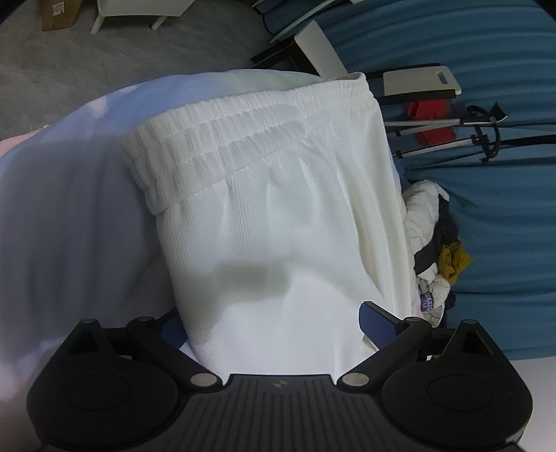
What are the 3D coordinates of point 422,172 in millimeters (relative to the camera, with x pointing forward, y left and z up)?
(1467, -922, 432)

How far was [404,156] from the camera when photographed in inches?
48.51

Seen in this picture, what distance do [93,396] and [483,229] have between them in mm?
1962

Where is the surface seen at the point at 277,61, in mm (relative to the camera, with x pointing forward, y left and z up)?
(937, 14, 775)

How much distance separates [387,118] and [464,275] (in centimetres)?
126.5

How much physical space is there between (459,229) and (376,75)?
1143 mm

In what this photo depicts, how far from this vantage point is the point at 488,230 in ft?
4.443

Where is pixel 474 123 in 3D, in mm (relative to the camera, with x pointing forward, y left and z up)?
(962, -1003, 599)

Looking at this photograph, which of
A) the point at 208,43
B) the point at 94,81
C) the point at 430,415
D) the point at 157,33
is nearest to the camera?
the point at 430,415

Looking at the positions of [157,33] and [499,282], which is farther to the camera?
[499,282]

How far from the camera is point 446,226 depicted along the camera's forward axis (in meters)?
1.327

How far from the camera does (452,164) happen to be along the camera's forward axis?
1336 millimetres

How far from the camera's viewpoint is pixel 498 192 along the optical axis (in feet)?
4.004

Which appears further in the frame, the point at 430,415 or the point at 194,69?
the point at 194,69

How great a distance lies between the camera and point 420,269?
3.911ft

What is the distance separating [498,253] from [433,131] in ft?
3.262

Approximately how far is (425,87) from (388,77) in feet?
0.829

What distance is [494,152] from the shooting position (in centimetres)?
88.1

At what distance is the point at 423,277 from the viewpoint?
1211 millimetres

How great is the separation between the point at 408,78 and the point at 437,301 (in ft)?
3.888

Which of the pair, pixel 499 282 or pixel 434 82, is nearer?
pixel 434 82

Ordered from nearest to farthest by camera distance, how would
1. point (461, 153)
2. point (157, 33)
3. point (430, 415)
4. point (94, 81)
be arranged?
point (430, 415) < point (94, 81) < point (157, 33) < point (461, 153)

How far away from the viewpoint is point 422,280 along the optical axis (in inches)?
48.09
